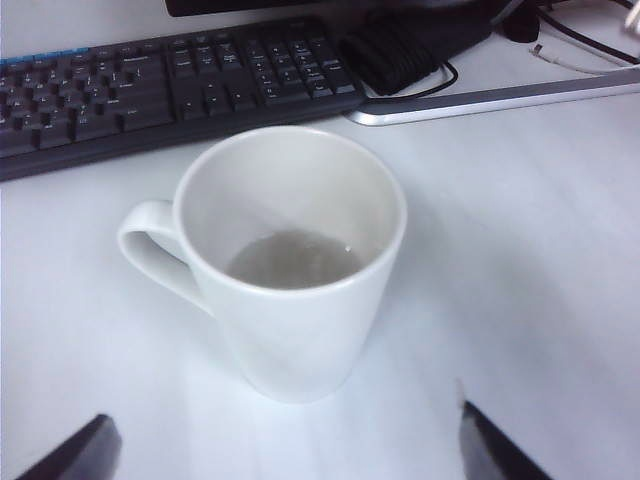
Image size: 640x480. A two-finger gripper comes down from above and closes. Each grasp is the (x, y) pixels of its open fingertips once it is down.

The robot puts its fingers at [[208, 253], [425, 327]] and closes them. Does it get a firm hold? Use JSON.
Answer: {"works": false, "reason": "finger_hits_object"}

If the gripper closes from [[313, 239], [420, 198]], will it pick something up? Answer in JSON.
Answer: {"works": true}

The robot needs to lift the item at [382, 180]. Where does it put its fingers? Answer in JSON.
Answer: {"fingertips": [[194, 328], [412, 253]]}

